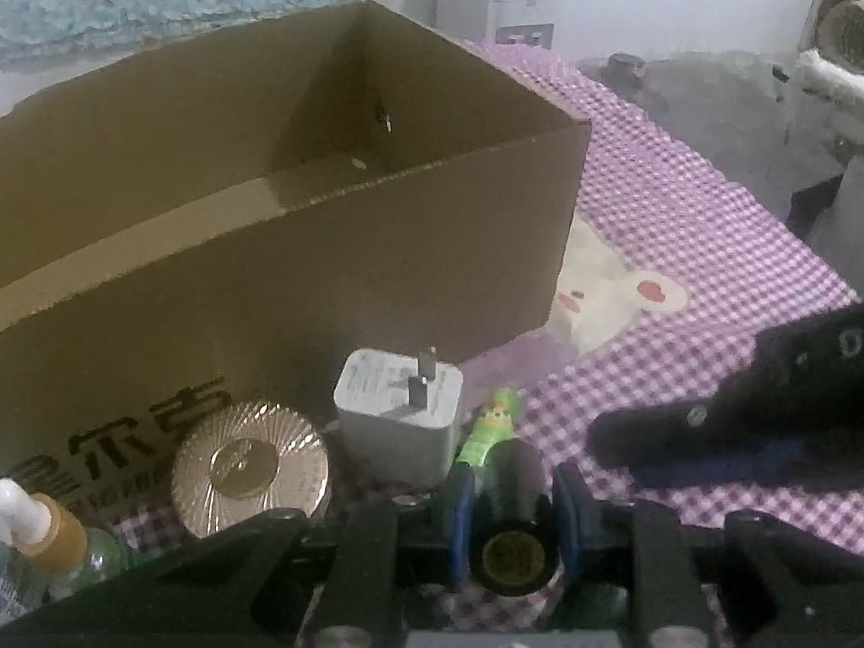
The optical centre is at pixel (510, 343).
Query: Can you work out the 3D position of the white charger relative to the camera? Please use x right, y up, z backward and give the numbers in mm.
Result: (-39, -20, -197)
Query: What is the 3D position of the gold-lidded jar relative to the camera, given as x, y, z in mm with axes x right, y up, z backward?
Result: (-89, -38, -182)
